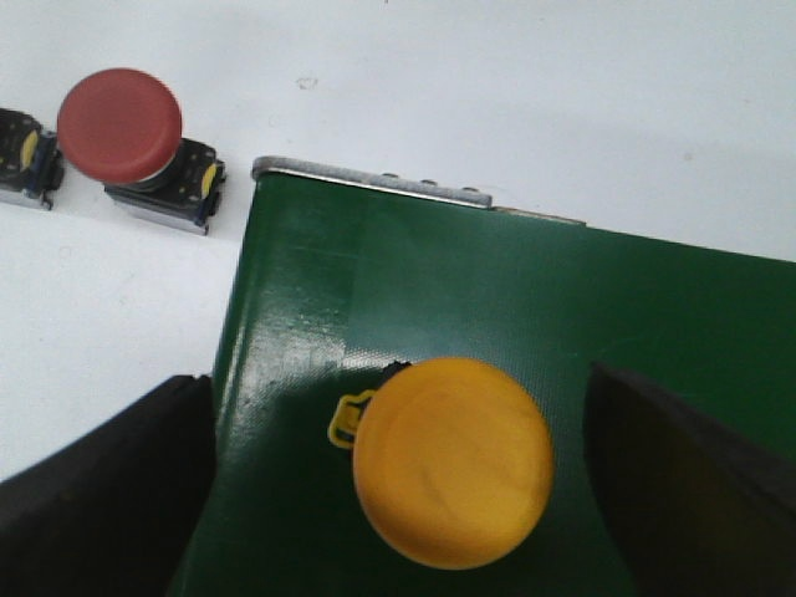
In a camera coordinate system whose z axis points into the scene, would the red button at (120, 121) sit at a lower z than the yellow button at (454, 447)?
no
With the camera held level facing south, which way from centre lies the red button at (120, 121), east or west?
east
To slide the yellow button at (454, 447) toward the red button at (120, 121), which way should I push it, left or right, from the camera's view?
left
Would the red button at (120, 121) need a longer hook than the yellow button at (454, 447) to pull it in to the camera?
yes
